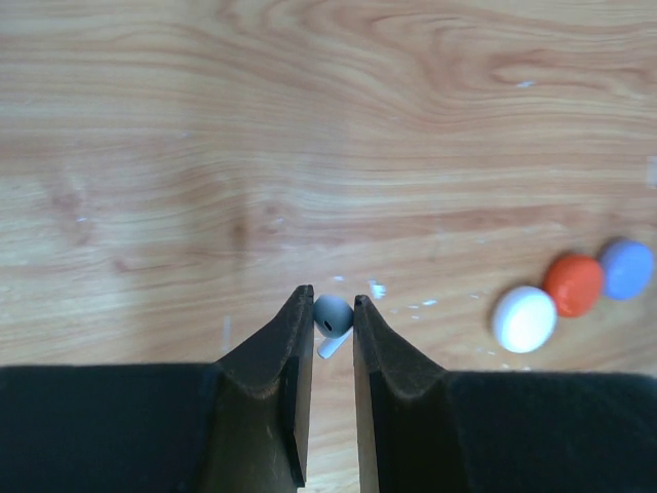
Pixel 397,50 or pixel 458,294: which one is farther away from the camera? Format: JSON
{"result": "pixel 458,294"}
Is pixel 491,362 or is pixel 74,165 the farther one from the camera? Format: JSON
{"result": "pixel 491,362"}
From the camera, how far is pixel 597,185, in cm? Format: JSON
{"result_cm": 30.0}
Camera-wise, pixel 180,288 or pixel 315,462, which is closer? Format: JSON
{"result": "pixel 180,288"}
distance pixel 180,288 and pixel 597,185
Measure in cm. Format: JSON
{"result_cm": 30.2}
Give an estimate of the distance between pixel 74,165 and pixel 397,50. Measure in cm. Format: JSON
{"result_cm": 16.9}
